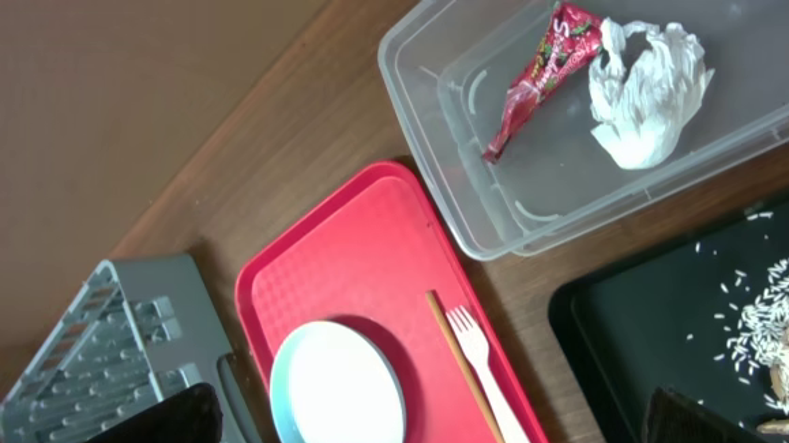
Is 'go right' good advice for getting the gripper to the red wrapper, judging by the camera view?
yes
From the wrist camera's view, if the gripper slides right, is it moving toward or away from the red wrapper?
toward
